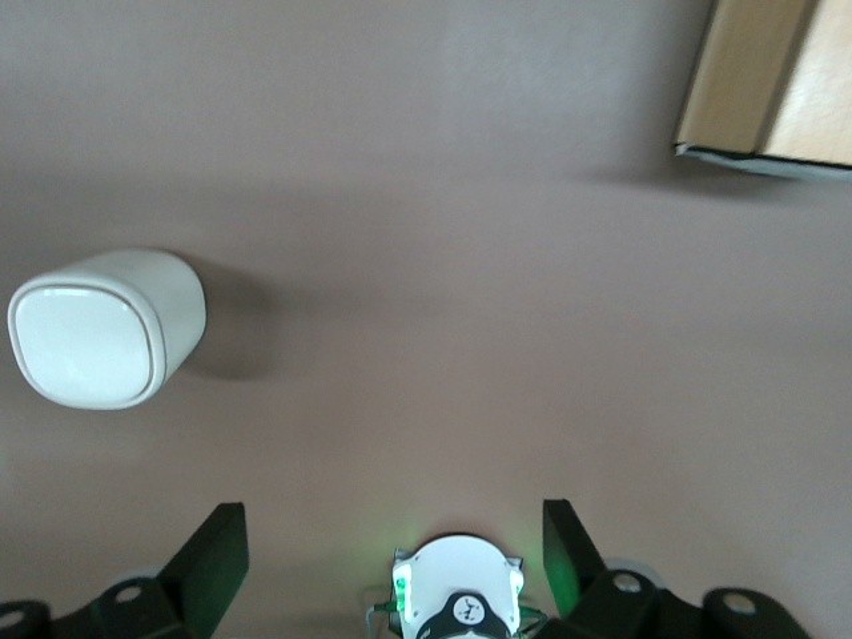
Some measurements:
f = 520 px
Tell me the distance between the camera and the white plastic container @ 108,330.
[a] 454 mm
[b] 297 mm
[a]
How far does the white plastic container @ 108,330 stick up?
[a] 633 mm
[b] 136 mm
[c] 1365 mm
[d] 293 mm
[b]
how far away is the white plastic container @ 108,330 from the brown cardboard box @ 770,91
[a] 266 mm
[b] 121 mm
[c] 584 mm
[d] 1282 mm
[c]
